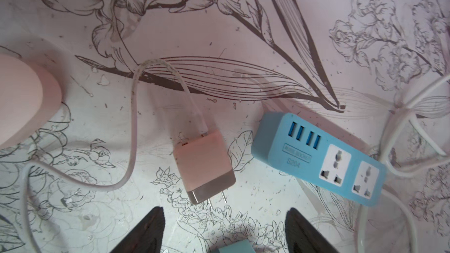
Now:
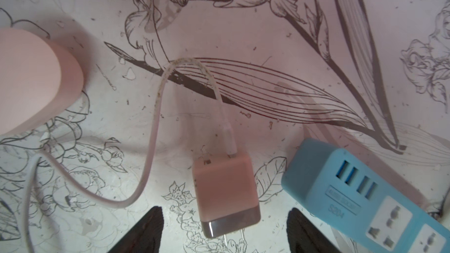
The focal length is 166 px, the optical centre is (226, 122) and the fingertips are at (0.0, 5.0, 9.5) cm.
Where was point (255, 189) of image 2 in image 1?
[229, 159]
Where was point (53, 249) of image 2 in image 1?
[57, 249]
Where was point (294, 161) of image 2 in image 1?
[258, 132]
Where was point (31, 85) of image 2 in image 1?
[16, 101]
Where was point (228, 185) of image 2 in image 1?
[205, 157]
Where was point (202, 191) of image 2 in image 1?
[184, 166]
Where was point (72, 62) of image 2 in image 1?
[49, 77]
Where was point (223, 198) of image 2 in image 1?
[202, 168]
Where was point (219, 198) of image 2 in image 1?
[199, 169]
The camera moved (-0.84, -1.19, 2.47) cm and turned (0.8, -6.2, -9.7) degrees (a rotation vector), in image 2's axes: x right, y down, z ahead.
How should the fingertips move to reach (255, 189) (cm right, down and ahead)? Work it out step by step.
Same point in image 1: (229, 159)
Lens distortion: small
With the camera's turn undone = (229, 159) rotated by (-0.8, 6.2, 9.7) degrees = (240, 163)
Shift in y = 163 - 189 = -26 px
Pixels from centre = 163 - 122 = 41 px
Depth = (focal length · move down - pixels from centre · move ahead) / shift = (166 · (-1.19) - 41 · 2.47) / (-26) = (-197.54 - 101.27) / (-26) = -298.81 / (-26) = 11.5 cm
Right of the camera ≈ 2.0 cm
Down from the camera ≈ 4.3 cm
From the fingertips = (right, down, depth) - fingertips = (2.0, 4.3, 11.5) - (0.0, 5.0, 9.5) = (2.0, -0.7, 2.0) cm
Between the fingers? no
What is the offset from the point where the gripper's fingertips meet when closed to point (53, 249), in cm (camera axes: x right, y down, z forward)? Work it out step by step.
Same point in image 1: (57, 249)
Lens distortion: small
With the camera's turn undone = (57, 249) rotated by (-0.8, 6.2, 9.7) degrees = (72, 213)
Shift in y = 213 - 249 = -36 px
Pixels from centre = 213 - 122 = 91 px
Depth = (focal length · move down - pixels from centre · move ahead) / shift = (166 · (-1.19) - 91 · 2.47) / (-36) = (-197.54 - 224.77) / (-36) = -422.31 / (-36) = 11.7 cm
Right of the camera ≈ -12.2 cm
Down from the camera ≈ 8.4 cm
From the fingertips = (right, down, depth) - fingertips = (-12.2, 8.4, 11.7) - (0.0, 5.0, 9.5) = (-12.2, 3.4, 2.2) cm
Between the fingers? no
